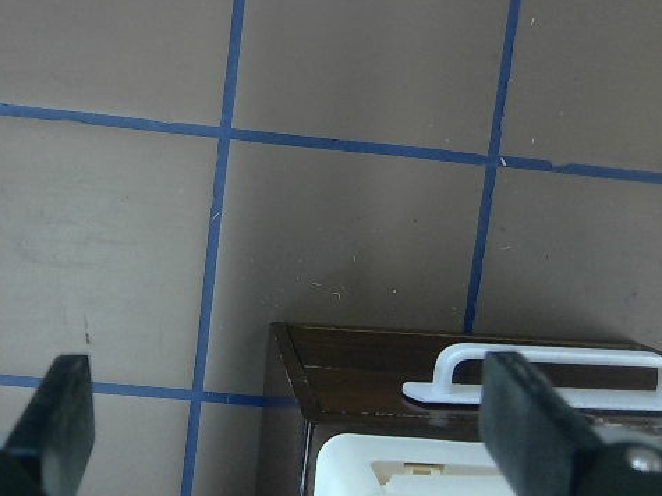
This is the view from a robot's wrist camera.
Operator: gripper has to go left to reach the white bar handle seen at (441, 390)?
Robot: No
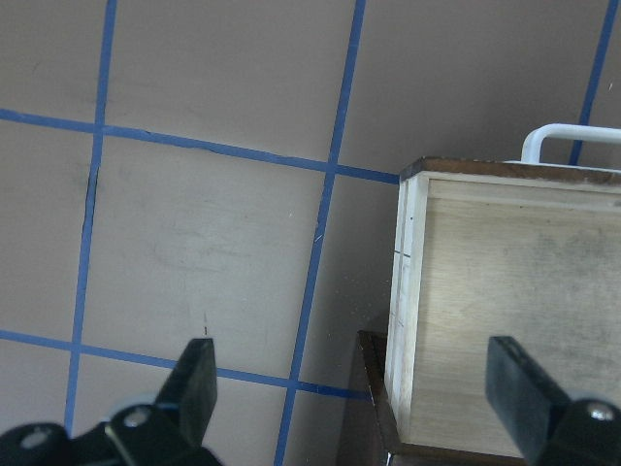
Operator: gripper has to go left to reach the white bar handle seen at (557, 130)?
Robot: No
